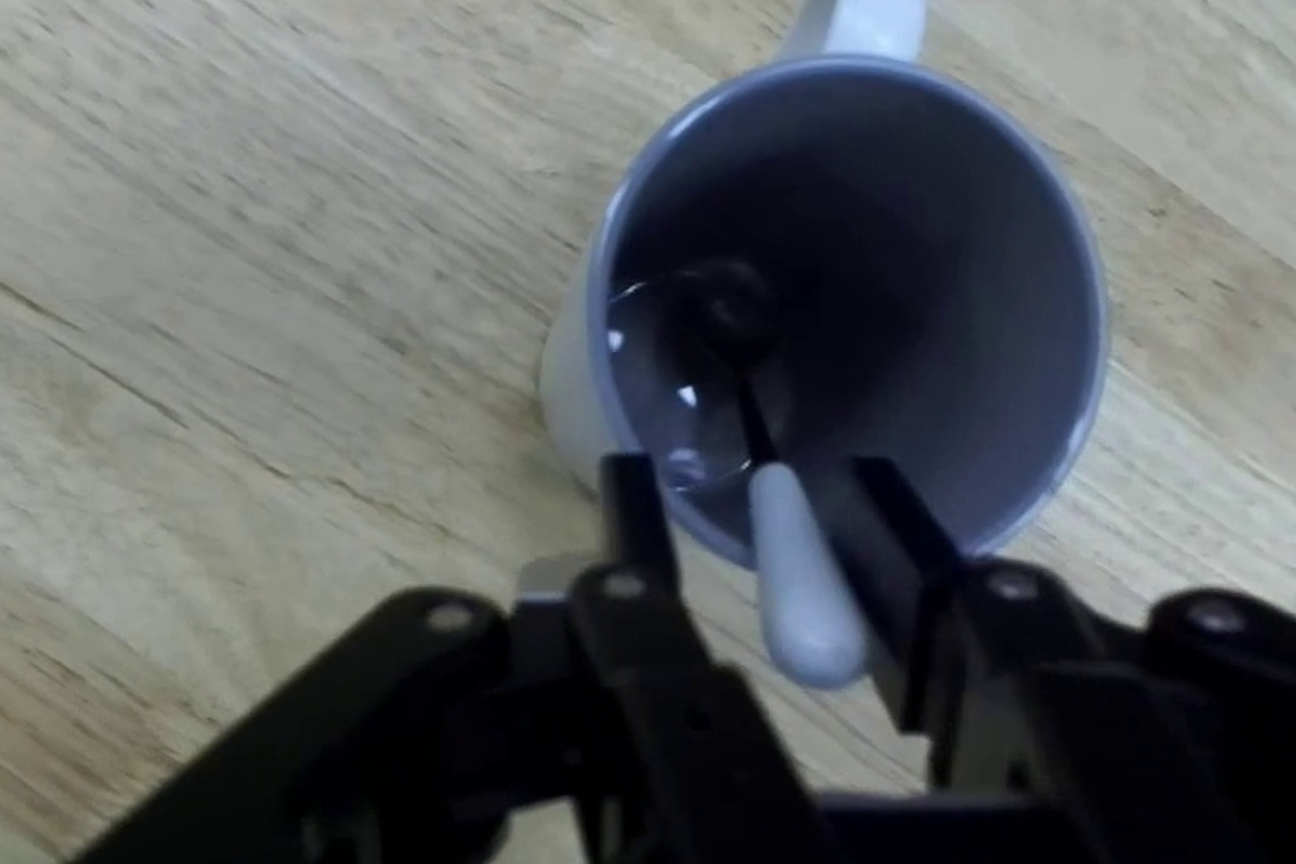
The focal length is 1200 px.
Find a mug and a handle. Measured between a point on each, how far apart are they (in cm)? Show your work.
Mug: at (835, 181), depth ≈ 23.3 cm
Handle: at (864, 5), depth ≈ 21.1 cm
Offset in the image plane ≈ 2.7 cm
Depth offset = 23.3 − 21.1 = 2.2 cm
Total distance = √(offset in the image plane² + depth offset²) = √(2.7² + 2.2²) = 3.5 cm
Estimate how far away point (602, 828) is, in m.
0.111
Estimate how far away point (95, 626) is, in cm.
29.2
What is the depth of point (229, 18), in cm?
30.5
